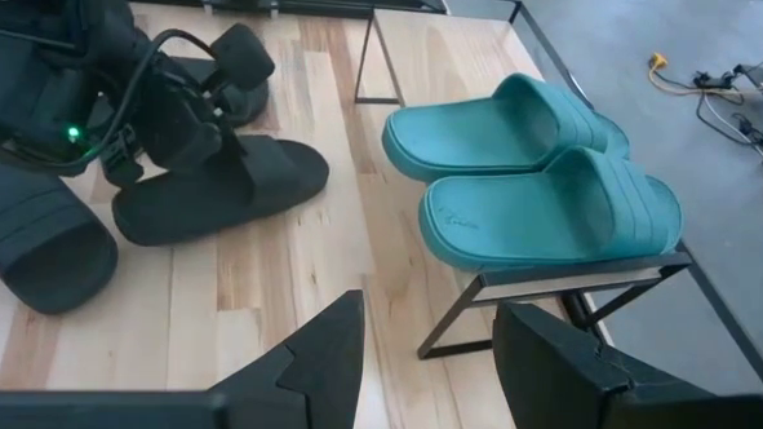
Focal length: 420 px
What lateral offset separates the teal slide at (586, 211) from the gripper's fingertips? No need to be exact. Right: 6 in.
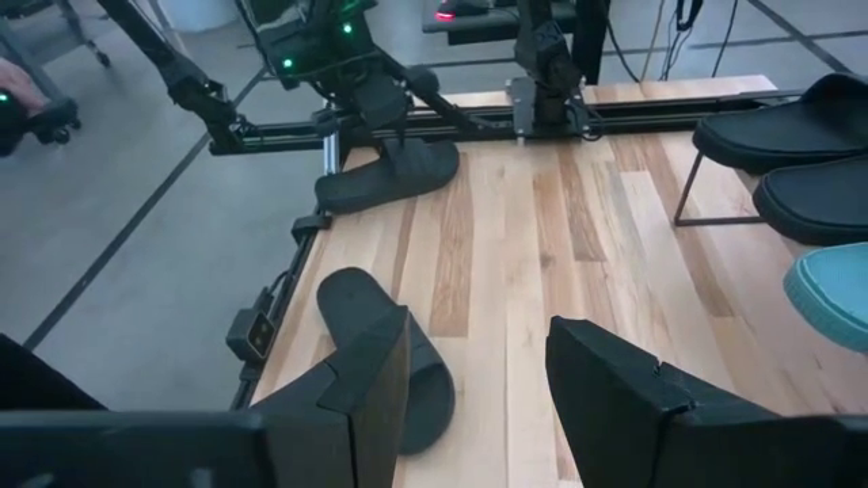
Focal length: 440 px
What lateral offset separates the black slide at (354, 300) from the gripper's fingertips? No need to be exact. Left: 4 in.
